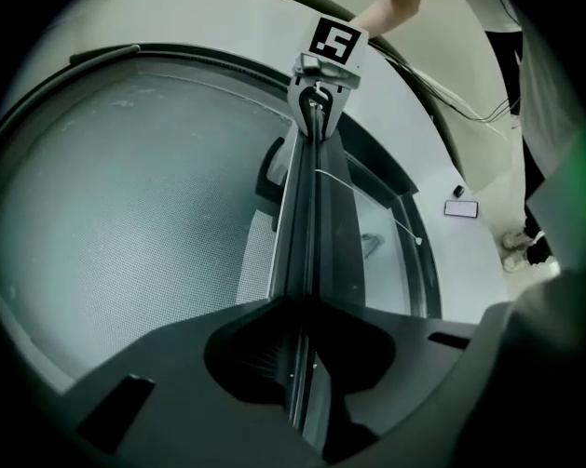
Give me the depth of point (377, 179). (in centimeters) A rough figure will do. Answer: 62
Give me the depth of point (415, 161). (in centimeters) A rough figure will do. Answer: 49
Give me the depth of point (407, 119). (in centimeters) A rough figure will do. Answer: 35
Give me the depth of point (189, 316). (in centimeters) A rough figure will do. Answer: 13
Give me the depth of point (404, 215). (in centimeters) A rough figure will do. Answer: 64
